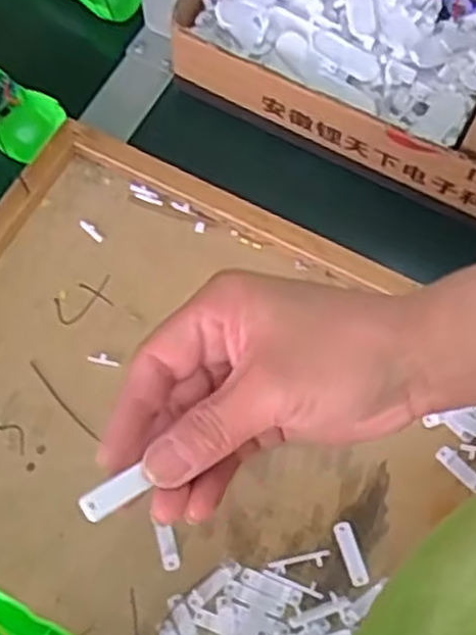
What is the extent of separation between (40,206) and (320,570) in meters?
0.317

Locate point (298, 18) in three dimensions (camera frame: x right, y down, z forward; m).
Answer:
(0.041, -0.203, 0.561)

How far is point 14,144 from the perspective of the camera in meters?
0.591

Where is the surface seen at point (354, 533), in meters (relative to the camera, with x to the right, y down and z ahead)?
(0.070, 0.129, 0.484)

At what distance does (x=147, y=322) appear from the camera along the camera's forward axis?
547mm

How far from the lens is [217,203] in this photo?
0.568 meters

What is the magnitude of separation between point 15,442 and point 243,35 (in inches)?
12.25

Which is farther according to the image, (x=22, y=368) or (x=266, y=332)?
(x=22, y=368)

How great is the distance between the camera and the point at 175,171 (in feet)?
1.875

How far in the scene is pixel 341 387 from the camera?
28.5cm

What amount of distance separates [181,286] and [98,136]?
0.415 ft

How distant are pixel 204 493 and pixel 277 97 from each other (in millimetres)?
330

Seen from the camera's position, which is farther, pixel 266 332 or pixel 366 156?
pixel 366 156

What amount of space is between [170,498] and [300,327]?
0.078 m

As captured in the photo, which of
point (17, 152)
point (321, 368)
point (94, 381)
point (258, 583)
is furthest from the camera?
point (17, 152)

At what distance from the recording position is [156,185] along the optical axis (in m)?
0.579

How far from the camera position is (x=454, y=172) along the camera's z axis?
51.9cm

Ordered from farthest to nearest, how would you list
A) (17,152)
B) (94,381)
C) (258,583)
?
(17,152)
(94,381)
(258,583)

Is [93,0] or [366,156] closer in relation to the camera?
[366,156]

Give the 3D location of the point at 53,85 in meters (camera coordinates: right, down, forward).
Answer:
(-0.241, -0.303, 1.073)

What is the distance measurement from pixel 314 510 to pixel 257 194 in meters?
0.252

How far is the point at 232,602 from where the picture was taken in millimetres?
475

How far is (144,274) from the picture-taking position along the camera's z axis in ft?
1.851
